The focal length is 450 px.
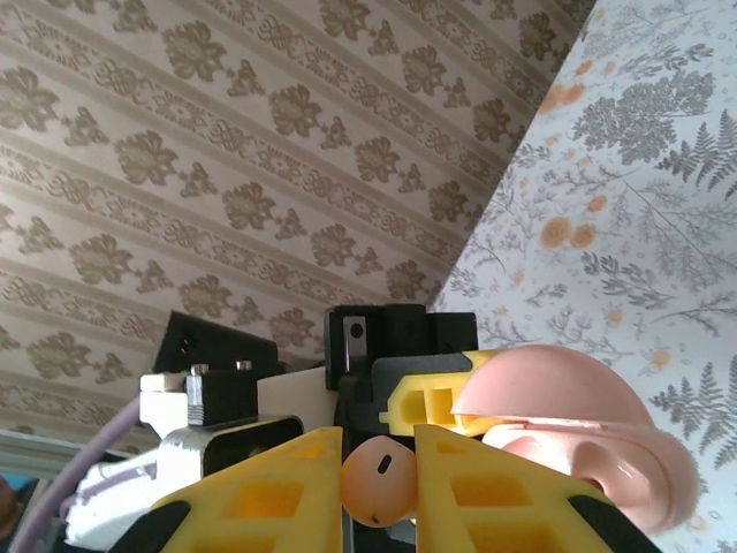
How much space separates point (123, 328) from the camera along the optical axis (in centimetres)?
60.1

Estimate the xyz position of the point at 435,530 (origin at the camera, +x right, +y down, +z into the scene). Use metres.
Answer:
(0.008, 0.033, 0.057)

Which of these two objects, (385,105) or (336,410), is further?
(385,105)

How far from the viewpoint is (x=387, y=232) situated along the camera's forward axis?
69.5cm

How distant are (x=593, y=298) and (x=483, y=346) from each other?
0.15m

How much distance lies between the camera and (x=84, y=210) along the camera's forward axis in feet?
1.79

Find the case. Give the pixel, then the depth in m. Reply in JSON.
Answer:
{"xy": [582, 444], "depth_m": 0.102}

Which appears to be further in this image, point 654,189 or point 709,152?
point 654,189

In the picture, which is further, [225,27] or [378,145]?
[378,145]

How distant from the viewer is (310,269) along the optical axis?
2.195 feet

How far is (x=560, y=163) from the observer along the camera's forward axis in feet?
1.84

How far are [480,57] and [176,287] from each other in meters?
0.55

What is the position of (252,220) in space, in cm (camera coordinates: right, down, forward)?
(-16.4, -7.6, 61.9)

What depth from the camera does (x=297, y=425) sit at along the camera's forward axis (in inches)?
5.95

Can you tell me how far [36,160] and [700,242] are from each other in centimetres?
69.1

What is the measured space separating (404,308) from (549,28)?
68.4 cm

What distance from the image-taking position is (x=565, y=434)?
0.10m

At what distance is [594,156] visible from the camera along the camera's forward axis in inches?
20.34
